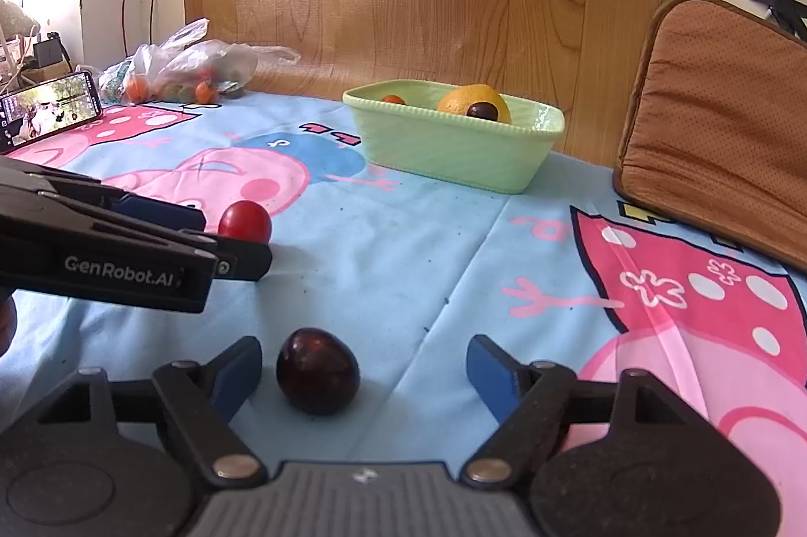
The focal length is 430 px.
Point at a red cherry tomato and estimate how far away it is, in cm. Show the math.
Pixel: (246, 220)
Edge pixels: (221, 216), (272, 225)
Span in pixels = √((272 - 221)² + (225 - 216)²) = 52 px
Physical span ≈ 2.6 cm
Depth = focal length × physical span / span in pixels = 430 × 2.6 / 52 = 21.5 cm
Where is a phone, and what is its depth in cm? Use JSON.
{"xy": [39, 112], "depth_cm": 39.6}
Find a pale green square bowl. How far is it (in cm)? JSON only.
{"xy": [412, 137], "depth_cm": 29.4}
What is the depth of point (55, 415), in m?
0.07
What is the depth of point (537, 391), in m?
0.08
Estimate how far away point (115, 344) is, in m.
0.15
